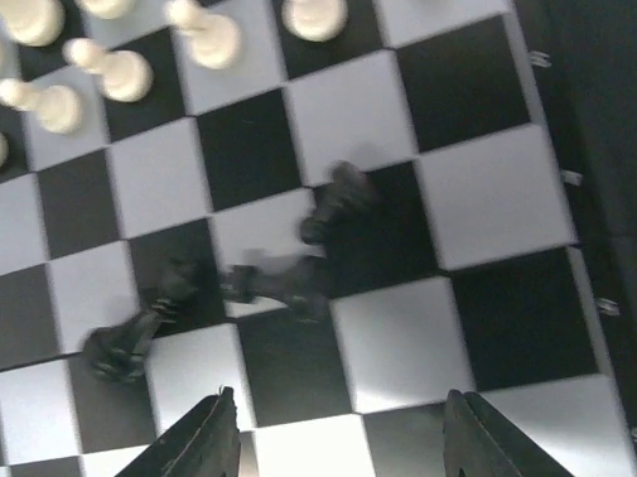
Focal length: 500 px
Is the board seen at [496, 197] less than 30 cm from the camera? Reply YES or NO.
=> YES
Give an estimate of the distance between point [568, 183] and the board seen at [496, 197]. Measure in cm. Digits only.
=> 1.8
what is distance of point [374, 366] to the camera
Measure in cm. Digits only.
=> 13.3
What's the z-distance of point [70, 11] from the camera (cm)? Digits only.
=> 16.9
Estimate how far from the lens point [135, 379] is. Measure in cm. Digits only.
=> 15.4
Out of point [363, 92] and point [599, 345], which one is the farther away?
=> point [363, 92]
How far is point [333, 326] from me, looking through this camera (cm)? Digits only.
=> 13.7
